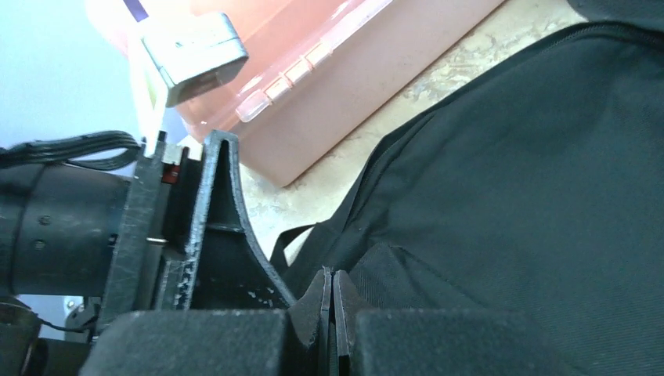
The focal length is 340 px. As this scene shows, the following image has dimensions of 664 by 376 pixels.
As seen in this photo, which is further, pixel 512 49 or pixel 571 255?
pixel 512 49

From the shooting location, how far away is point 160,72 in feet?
0.434

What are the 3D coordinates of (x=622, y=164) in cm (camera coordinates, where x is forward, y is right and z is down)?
(18.6, 15.8, -1.6)

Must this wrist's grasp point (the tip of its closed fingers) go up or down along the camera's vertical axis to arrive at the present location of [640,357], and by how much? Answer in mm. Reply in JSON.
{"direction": "down", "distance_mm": 40}

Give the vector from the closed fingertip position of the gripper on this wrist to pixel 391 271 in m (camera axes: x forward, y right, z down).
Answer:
(0.062, 0.035, 0.012)

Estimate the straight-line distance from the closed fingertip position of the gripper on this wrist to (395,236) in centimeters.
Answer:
10.9

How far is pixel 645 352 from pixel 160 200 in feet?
0.746

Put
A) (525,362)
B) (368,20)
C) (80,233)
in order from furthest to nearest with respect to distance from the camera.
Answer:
(368,20), (80,233), (525,362)

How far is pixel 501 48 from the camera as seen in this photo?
32.7 cm

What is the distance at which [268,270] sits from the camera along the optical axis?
15.5cm

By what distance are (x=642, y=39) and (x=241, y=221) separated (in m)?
0.239

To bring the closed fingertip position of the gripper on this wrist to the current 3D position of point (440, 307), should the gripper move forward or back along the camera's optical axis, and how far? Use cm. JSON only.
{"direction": "forward", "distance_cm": 5.3}

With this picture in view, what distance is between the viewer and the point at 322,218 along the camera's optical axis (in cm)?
31.6

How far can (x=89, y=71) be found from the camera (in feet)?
1.365

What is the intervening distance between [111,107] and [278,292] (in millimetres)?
435

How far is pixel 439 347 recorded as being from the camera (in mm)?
32

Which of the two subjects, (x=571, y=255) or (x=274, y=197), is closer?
(x=571, y=255)

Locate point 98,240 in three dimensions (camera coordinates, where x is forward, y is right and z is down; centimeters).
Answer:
(13.2, -9.4, 1.9)

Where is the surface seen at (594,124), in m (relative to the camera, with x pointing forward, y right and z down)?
(0.198, 0.151, -0.040)

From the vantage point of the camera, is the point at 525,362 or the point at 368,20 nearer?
the point at 525,362

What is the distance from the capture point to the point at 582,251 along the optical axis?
0.604 feet

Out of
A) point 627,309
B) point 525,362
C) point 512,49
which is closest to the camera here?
point 525,362

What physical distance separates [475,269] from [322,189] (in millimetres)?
166

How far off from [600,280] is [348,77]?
0.226m

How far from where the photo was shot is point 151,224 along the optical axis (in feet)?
0.429

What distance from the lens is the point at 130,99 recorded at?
458 millimetres

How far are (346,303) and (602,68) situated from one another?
212 millimetres
